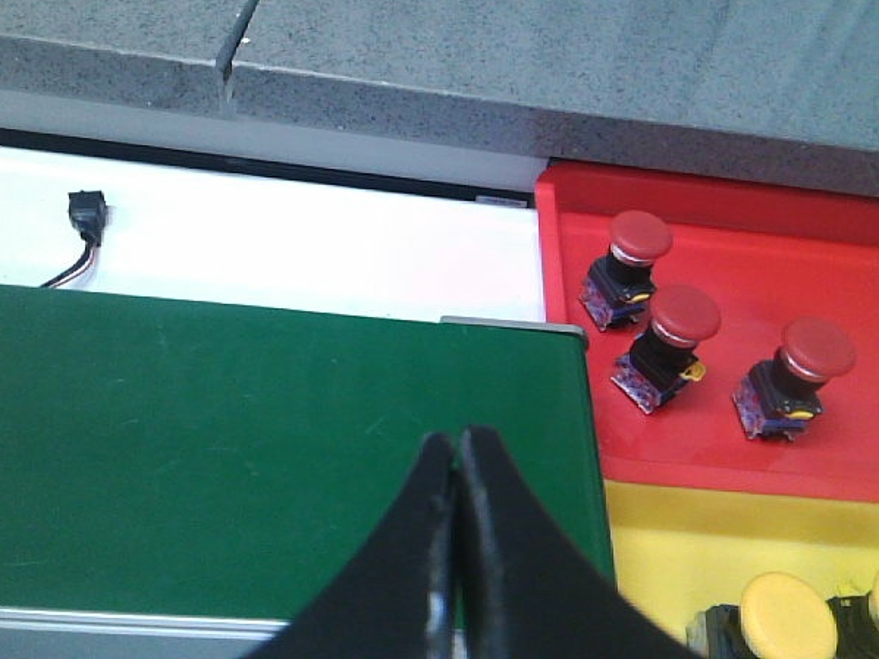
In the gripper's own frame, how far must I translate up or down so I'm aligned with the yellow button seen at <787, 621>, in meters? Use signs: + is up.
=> -0.149
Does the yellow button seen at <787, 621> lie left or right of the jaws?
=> right
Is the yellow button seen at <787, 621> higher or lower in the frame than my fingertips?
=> lower
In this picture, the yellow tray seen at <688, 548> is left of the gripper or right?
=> right
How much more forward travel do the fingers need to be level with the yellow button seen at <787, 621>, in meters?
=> 0.123
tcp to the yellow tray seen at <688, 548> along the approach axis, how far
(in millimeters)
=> 210
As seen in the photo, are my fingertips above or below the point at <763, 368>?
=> below
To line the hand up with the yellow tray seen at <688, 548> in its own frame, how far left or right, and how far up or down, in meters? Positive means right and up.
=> [0.117, -0.187]
